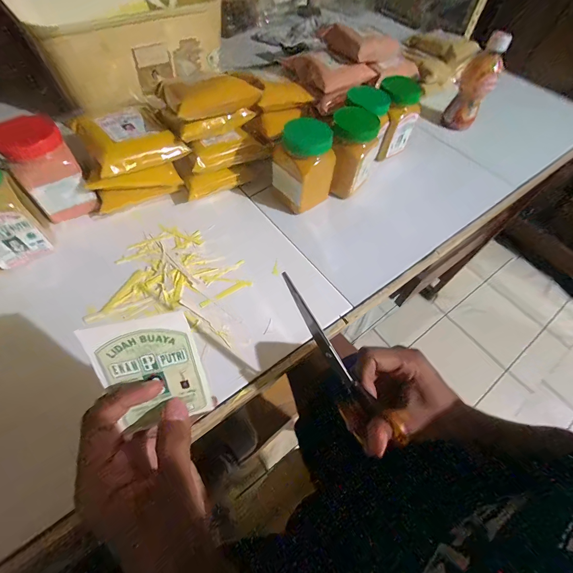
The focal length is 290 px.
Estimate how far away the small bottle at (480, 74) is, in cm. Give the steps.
Edge pixels: (504, 31), (449, 129)
True span ≈ 20.6 cm
Apparent span = √((504 - 449)² + (129 - 31)²) = 112 px
Depth = focal length × true span / apparent span = 290 × 20.6 / 112 = 53.3 cm
